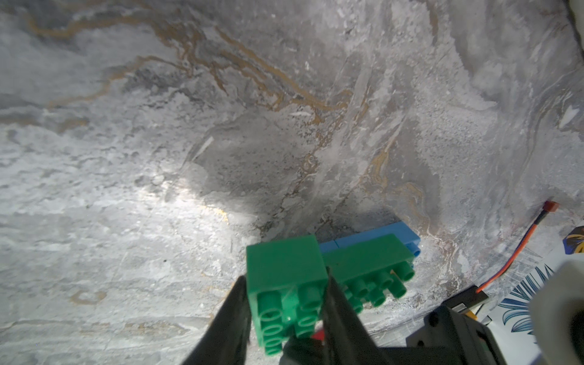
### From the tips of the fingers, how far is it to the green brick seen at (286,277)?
0.5 inches

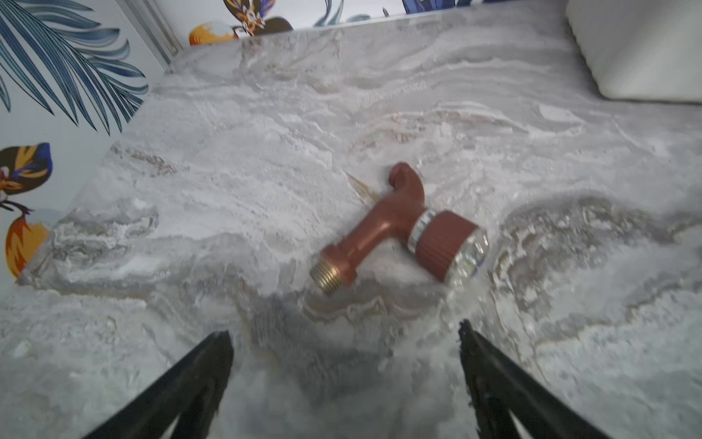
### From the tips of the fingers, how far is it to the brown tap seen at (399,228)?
3.3 inches

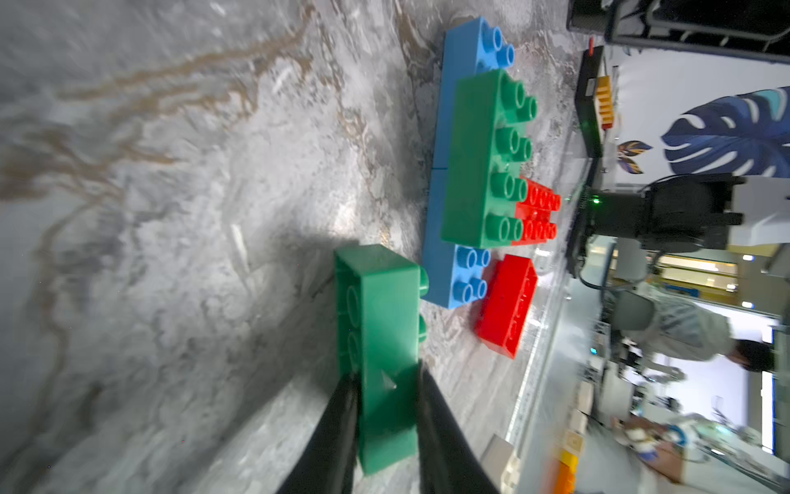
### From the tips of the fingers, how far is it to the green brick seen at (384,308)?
1.2 inches

